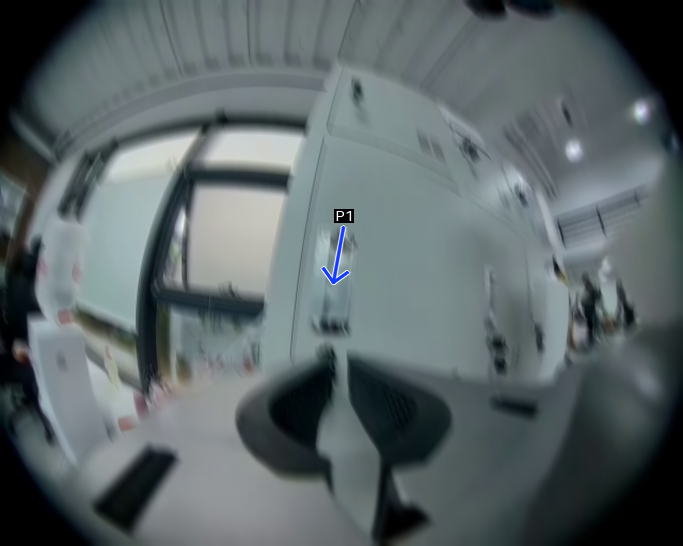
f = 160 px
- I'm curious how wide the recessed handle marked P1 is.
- I'd estimate 43 mm.
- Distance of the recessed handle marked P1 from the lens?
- That's 167 mm.
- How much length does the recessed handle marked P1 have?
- Around 110 mm long.
